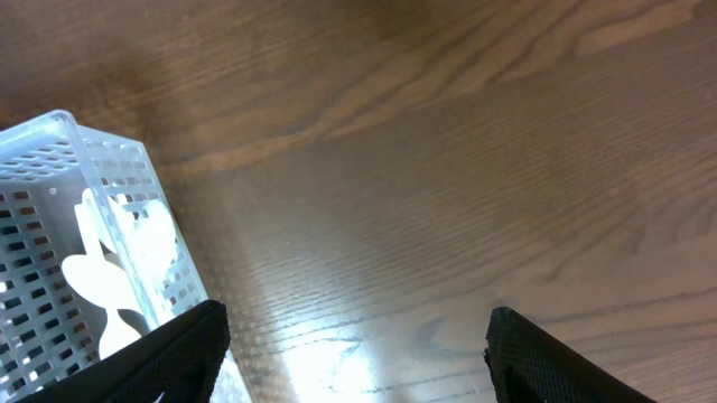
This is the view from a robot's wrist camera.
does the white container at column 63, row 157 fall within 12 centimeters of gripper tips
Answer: No
